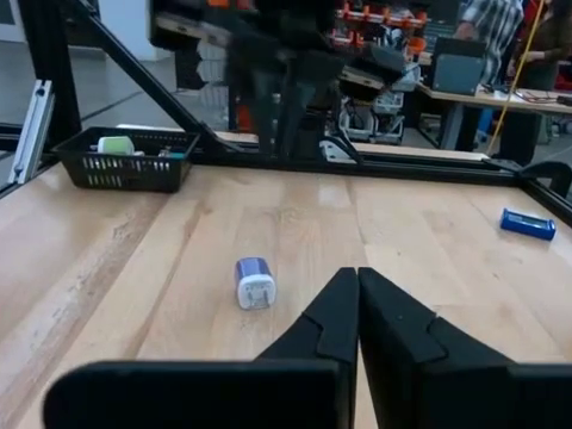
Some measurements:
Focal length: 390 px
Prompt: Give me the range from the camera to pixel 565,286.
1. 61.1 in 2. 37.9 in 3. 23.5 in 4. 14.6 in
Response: 4.

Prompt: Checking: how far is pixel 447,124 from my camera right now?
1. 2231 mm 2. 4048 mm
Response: 1.

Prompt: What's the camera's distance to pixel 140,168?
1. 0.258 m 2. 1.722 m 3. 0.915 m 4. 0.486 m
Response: 4.

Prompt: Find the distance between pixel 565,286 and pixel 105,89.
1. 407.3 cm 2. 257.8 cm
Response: 1.

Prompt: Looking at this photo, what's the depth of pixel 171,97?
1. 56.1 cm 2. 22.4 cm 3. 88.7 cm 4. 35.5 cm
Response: 1.

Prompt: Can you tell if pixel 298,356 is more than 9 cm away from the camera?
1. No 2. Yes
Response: 1.

